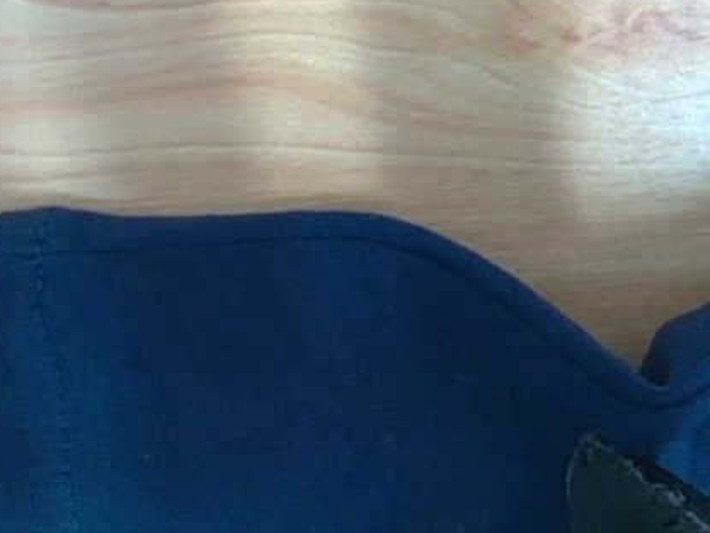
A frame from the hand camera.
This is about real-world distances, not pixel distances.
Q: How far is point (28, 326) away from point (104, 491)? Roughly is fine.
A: 1 in
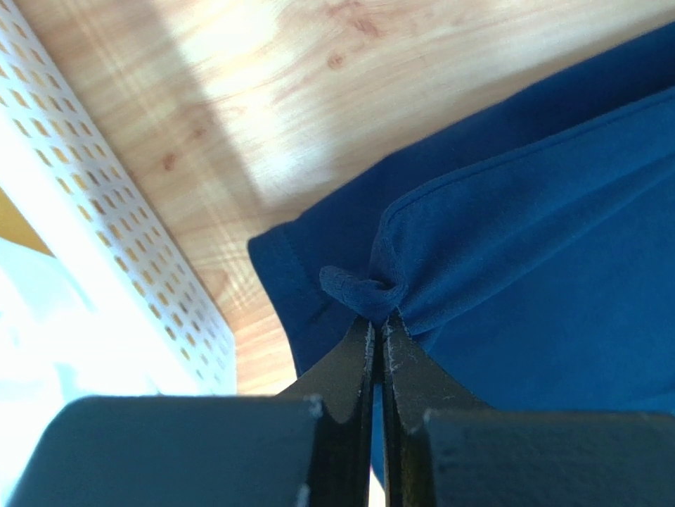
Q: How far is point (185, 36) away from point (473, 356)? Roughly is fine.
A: 9 in
